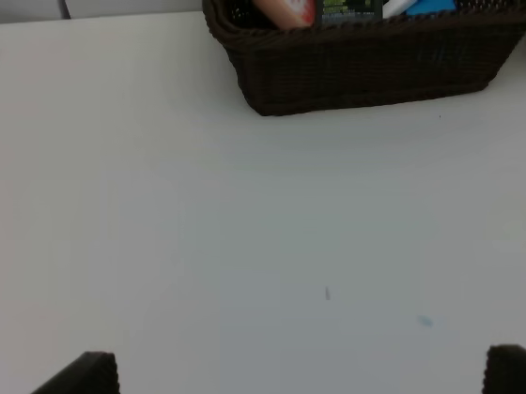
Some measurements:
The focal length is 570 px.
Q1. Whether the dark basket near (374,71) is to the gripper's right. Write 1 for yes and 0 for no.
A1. 1

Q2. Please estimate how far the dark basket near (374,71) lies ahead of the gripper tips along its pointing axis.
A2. About 34.2 centimetres along the axis.

